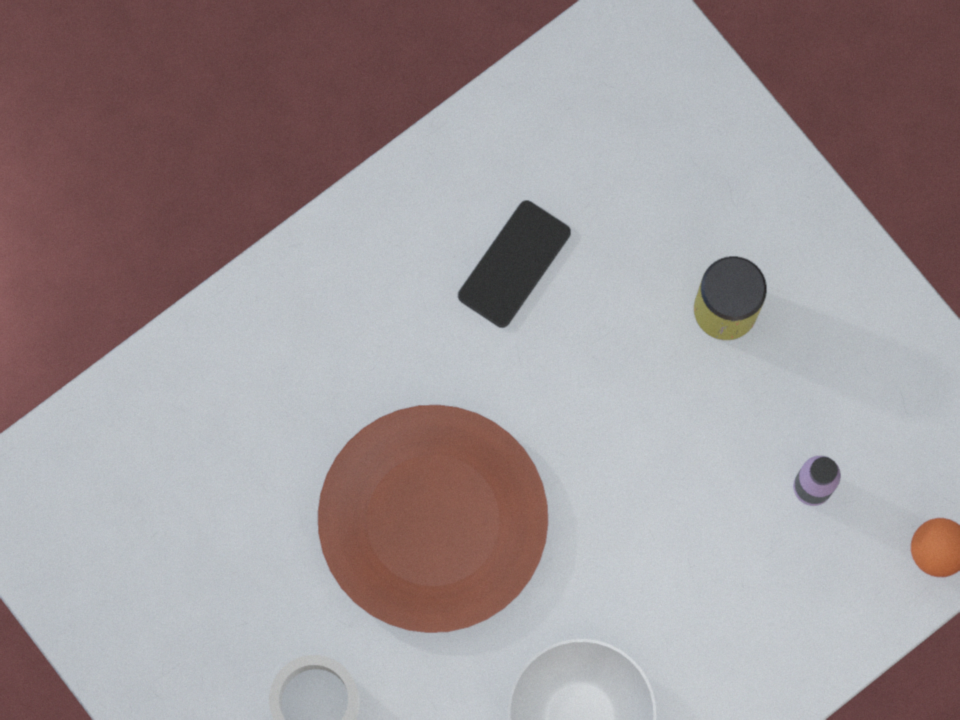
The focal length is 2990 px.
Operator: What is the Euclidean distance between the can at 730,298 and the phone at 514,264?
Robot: 0.9 ft.
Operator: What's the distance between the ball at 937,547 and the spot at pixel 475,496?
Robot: 1.7 ft.
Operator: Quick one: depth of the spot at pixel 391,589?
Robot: 10.9 ft.
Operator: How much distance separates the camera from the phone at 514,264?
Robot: 11.2 ft.
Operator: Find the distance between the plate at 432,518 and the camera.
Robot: 11.0 ft.
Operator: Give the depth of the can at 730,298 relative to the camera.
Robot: 10.8 ft.
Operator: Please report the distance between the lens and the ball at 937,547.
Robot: 10.8 ft.
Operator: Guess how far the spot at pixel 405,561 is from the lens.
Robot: 11.0 ft.
